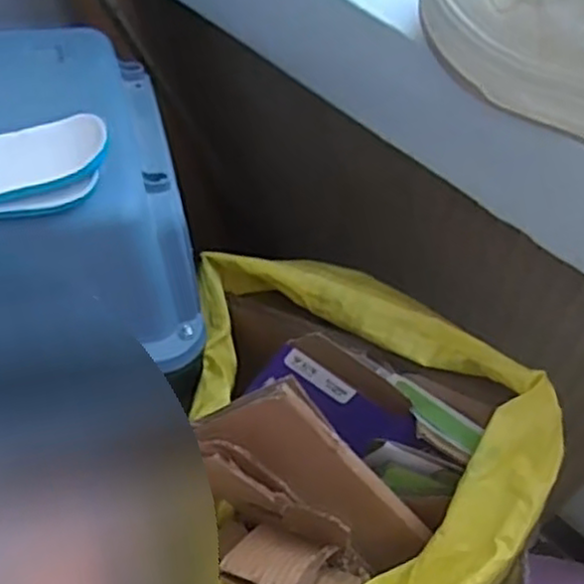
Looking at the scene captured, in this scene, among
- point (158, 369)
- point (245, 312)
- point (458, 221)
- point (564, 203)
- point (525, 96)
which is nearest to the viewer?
point (525, 96)

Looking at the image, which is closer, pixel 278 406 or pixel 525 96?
pixel 525 96

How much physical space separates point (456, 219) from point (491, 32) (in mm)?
337

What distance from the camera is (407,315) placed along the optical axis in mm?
632

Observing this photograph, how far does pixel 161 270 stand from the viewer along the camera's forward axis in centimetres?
58.3

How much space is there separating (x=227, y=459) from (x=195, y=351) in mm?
109

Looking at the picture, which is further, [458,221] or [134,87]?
[458,221]

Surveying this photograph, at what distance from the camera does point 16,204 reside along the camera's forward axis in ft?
1.63

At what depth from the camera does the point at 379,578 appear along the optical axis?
579 mm

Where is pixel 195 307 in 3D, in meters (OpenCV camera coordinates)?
(-0.080, 0.016, 0.620)

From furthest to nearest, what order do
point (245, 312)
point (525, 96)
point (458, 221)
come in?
1. point (458, 221)
2. point (245, 312)
3. point (525, 96)

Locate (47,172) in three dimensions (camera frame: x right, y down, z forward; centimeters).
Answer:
(-15.5, -7.3, 49.6)

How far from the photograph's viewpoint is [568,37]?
43.1cm

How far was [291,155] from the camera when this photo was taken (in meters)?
0.90

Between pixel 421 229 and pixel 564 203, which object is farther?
pixel 421 229

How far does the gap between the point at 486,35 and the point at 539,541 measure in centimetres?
104.4

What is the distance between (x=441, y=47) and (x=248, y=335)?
32.5 centimetres

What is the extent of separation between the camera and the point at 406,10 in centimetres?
55.5

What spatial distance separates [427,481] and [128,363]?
0.27 m

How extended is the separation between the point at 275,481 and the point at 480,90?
328 mm

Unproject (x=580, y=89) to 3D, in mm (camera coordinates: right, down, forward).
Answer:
(179, -123, 447)

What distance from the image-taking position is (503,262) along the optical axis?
0.78 metres

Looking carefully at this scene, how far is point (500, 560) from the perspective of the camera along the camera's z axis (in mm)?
537
